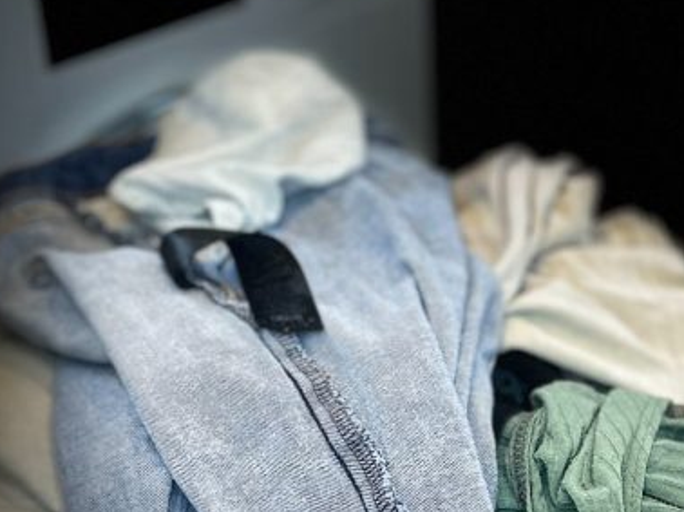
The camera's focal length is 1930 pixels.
### How wide must the gripper open to fit around the black label on jeans at column 256, row 275 (cm)?
3.8

